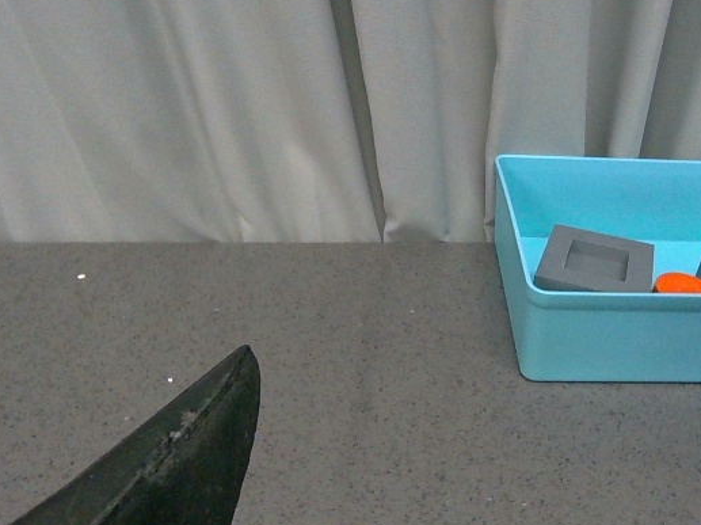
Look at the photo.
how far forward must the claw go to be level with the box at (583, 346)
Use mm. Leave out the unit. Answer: 254
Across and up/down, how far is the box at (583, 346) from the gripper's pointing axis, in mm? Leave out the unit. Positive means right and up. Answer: [+112, -204]
